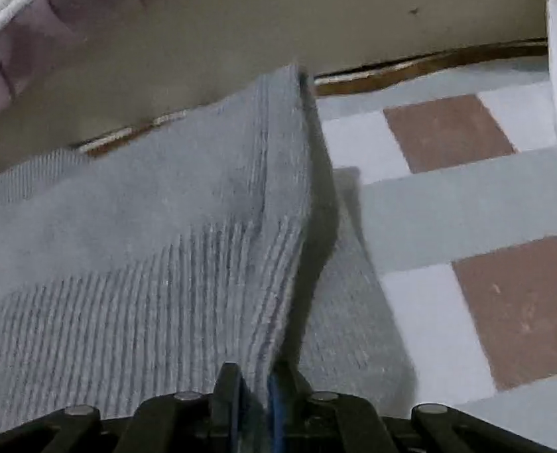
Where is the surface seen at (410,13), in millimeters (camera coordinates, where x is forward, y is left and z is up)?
(288, -83, 134)

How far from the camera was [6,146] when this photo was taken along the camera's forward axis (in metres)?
0.331

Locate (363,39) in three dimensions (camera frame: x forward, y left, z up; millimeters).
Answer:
(300, -55, 119)

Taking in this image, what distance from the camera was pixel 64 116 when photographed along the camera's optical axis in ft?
1.046

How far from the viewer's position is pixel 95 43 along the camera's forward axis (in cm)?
28.7

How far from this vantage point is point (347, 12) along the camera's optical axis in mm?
285

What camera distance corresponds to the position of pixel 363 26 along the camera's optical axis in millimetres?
293

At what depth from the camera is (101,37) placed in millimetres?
285

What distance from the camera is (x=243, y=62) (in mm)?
305

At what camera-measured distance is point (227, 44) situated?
0.970 ft

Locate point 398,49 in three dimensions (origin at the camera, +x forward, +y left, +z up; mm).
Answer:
(307, -79, 116)

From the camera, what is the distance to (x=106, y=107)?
1.041 feet
